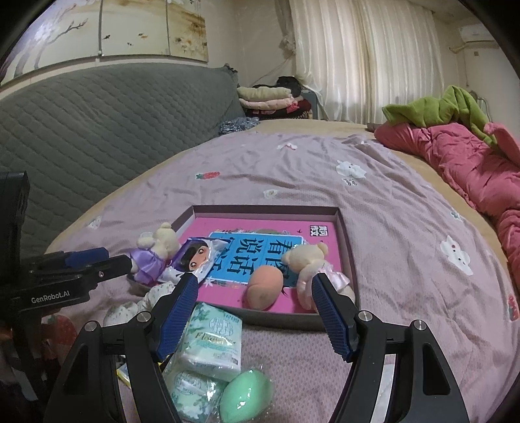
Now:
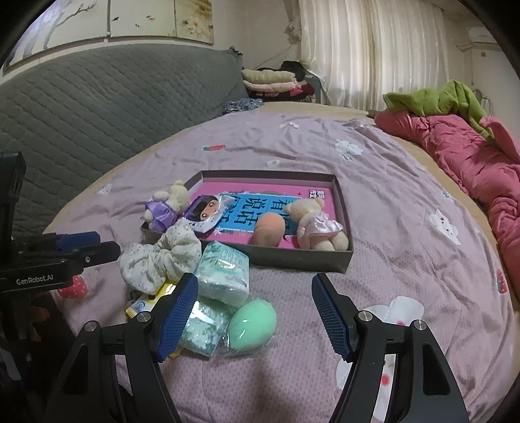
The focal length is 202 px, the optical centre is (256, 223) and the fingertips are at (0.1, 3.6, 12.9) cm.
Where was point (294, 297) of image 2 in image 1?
[292, 362]
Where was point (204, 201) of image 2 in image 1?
[193, 247]
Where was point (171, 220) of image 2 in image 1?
[158, 270]
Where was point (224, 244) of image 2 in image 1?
[213, 307]
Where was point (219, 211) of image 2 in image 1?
[209, 259]
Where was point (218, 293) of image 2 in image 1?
[207, 370]
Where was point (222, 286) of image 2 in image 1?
[210, 365]
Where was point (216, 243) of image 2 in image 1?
[205, 307]
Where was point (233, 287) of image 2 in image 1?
[222, 365]
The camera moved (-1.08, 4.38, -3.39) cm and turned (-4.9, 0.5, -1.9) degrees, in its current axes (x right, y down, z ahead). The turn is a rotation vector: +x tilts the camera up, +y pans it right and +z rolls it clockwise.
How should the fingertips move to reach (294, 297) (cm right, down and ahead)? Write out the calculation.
Match in image 1: (292, 362)
Lens distortion: too large to triangulate
Estimated depth ≈ 21.0 cm
Right of the camera ≈ 4.2 cm
Down from the camera ≈ 8.2 cm
From the fingertips = (right, down, depth) − fingertips = (4.2, 8.2, 21.0) − (0.1, 3.6, 12.9) = (4.1, 4.6, 8.1) cm
Would the fingertips close on that exact spot? no
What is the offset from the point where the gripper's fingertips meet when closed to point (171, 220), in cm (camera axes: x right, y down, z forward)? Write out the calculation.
Match in image 1: (158, 270)
Lens distortion: too large to triangulate
Estimated depth ≈ 29.2 cm
Right of the camera ≈ -13.2 cm
Down from the camera ≈ -0.4 cm
From the fingertips = (right, down, depth) − fingertips = (-13.2, -0.4, 29.2) − (0.1, 3.6, 12.9) = (-13.3, -4.0, 16.3) cm
Would the fingertips close on that exact spot? no
